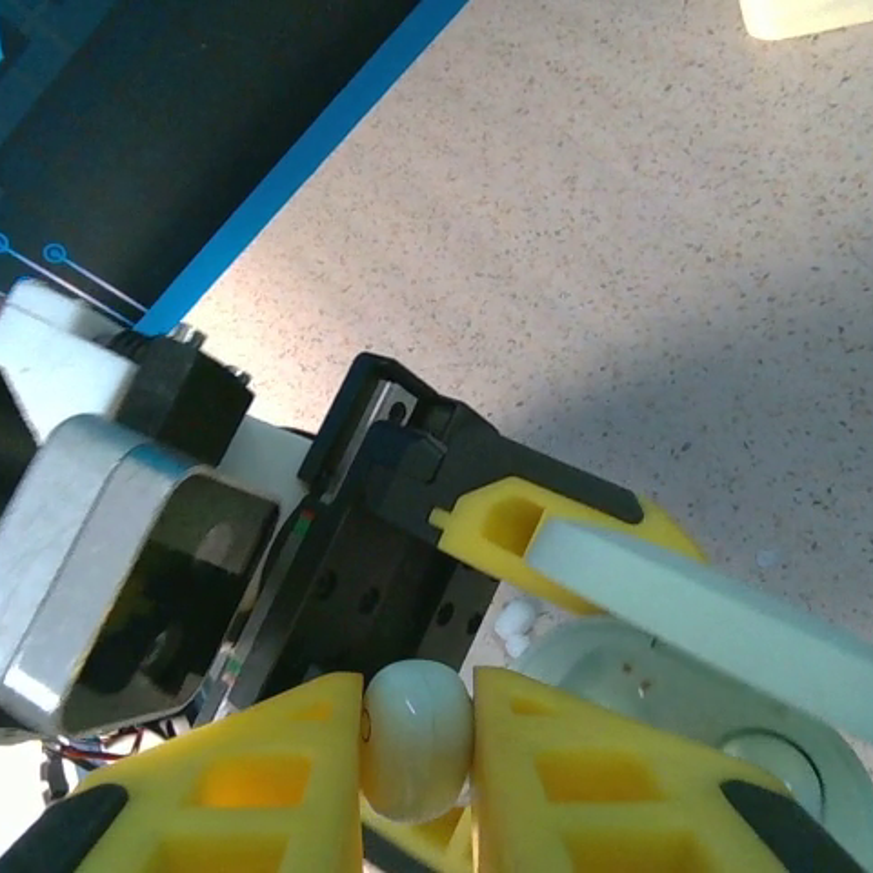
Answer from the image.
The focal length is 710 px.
1. If the arm must grab whichever item is horizontally nearer the left edge of the image, which does it take, the white earbud seen at x=415, y=737 or the case lid seen at x=752, y=637?
the white earbud
2. In a pixel editor, which arrow, left or right, would you hold to drag a marker placed on the white earbud seen at x=415, y=737 over to the case lid seen at x=752, y=637?
right
